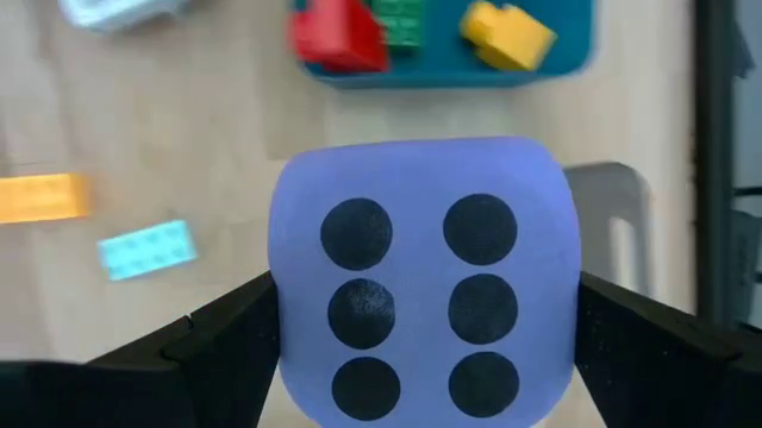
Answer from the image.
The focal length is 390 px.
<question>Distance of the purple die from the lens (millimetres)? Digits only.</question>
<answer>86</answer>
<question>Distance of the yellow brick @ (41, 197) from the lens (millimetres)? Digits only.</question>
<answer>266</answer>
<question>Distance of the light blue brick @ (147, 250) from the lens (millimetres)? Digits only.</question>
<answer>285</answer>
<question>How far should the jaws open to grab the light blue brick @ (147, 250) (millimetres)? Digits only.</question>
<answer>32</answer>
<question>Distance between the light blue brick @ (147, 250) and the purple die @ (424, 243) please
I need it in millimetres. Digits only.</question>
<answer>272</answer>
